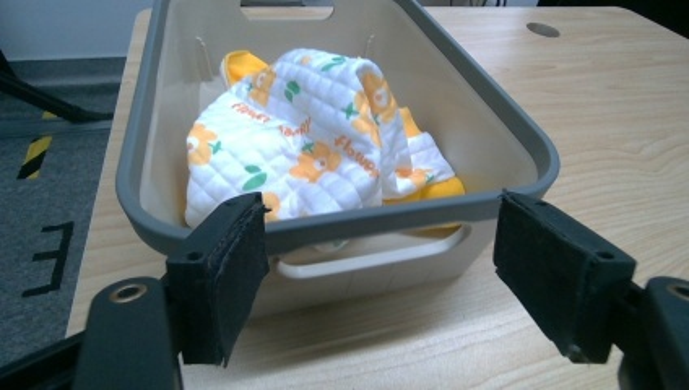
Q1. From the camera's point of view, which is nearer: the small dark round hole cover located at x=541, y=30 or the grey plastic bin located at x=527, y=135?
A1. The grey plastic bin

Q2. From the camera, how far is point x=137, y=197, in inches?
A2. 5.2 in

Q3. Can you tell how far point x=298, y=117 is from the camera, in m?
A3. 0.202 m

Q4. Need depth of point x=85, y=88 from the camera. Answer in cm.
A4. 123.9 cm

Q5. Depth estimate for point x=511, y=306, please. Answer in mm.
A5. 213 mm

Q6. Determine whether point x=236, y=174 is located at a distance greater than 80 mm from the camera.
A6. Yes

